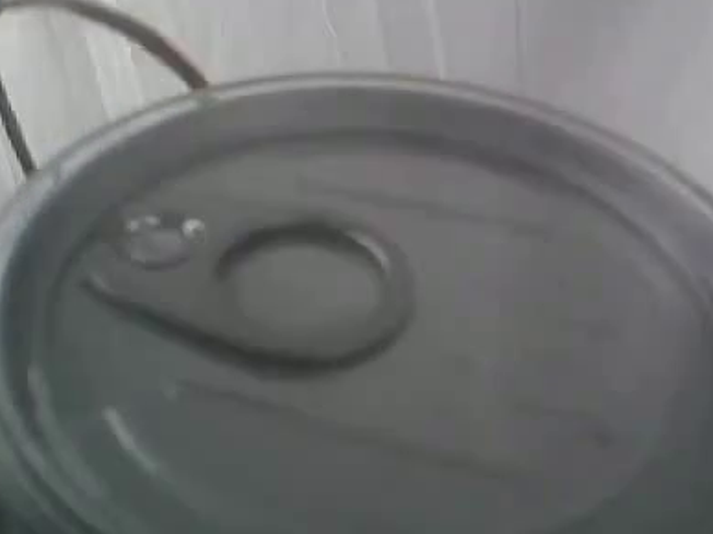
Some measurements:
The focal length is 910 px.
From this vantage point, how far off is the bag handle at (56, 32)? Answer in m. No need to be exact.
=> Approximately 0.81 m.
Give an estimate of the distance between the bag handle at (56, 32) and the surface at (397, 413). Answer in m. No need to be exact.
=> Approximately 0.80 m.
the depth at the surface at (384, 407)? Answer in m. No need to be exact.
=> Approximately 0.10 m.
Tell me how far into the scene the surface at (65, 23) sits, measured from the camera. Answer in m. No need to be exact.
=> Approximately 0.80 m.
